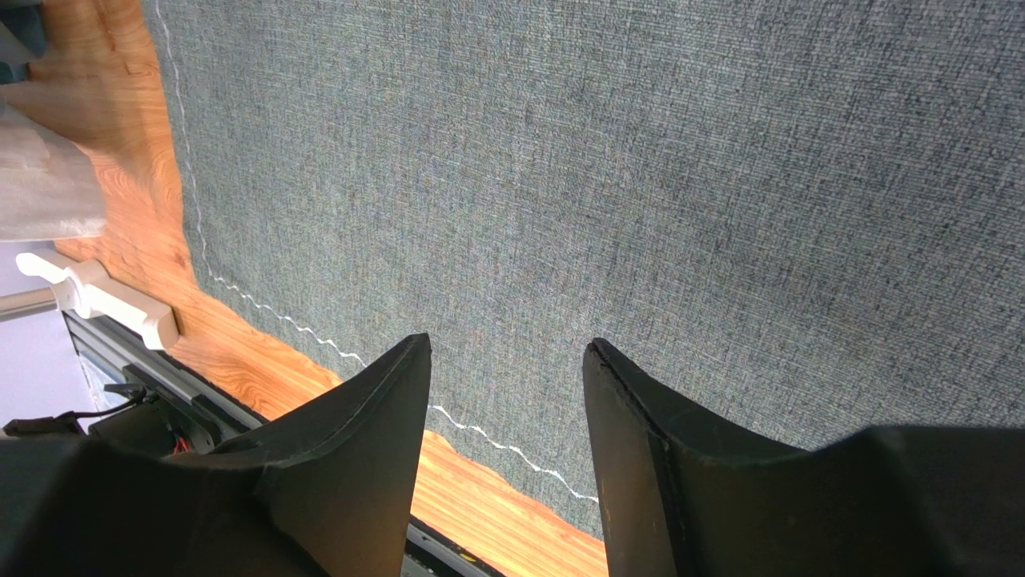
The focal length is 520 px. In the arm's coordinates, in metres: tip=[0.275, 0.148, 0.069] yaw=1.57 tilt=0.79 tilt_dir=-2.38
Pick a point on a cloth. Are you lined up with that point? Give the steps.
Cloth: pixel (702, 181)
Spot straight below the gripper: (592, 290)
Gap right in the picture: about 0.036 m
Gap up in the picture: about 0.043 m
Picture right, in the arm's axes = (cos(yaw), sin(yaw)) = (cos(1.57), sin(1.57)) = (0.001, 1.000)
Picture up, in the arm's axes = (-sin(yaw), cos(yaw)) = (-1.000, 0.001)
Move = gap right * picture right + gap up * picture up = 0.036 * (0.001, 1.000) + 0.043 * (-1.000, 0.001) = (-0.043, 0.036) m
Target = tip + move = (0.275, 0.148) + (-0.043, 0.036) = (0.232, 0.184) m
Length of the move = sqrt((-0.043)^2 + 0.036^2) = 0.056 m
Lined up (within 0.02 m)? 0.056 >= 0.02, so no
